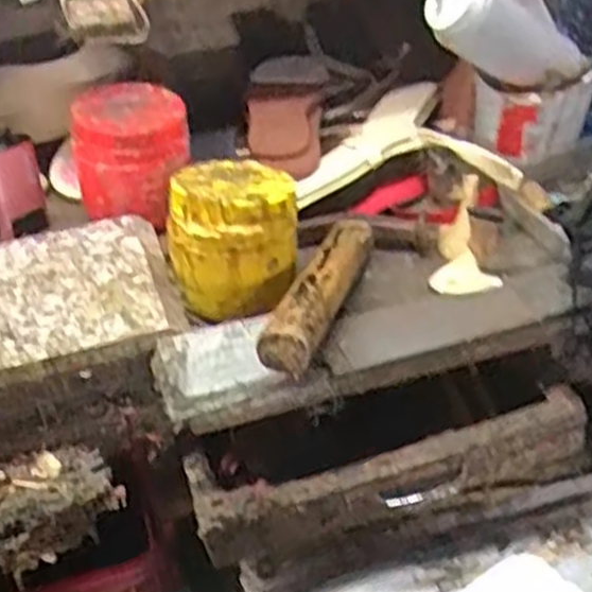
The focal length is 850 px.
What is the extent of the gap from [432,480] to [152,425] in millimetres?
213

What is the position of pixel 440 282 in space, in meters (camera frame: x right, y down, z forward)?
(0.111, -0.010, 0.669)

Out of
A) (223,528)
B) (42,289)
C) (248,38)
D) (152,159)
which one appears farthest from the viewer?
(248,38)

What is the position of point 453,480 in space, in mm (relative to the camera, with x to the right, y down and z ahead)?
(115, 134, 623)

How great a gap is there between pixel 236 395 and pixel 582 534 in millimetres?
302

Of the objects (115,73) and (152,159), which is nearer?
(152,159)

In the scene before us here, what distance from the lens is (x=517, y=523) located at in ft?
2.224

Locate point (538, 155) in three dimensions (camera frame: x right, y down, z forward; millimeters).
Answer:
(209, -121, 761)

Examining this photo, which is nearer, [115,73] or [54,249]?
[54,249]

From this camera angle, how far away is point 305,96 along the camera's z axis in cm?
88.4

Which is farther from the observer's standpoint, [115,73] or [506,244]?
[115,73]

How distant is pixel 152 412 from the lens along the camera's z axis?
63.0 centimetres

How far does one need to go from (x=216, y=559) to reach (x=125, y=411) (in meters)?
0.127

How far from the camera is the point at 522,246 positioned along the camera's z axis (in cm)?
73.6

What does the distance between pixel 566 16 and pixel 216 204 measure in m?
0.402

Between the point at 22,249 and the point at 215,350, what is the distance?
196 millimetres

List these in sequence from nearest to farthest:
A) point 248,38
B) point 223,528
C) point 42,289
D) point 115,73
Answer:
point 223,528 < point 42,289 < point 115,73 < point 248,38

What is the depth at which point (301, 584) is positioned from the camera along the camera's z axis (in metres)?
0.644

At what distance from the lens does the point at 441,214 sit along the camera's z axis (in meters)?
0.729

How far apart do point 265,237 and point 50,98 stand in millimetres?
339

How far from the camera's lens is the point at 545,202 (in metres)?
0.723

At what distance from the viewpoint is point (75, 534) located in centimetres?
61.0

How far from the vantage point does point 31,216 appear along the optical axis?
73.6cm
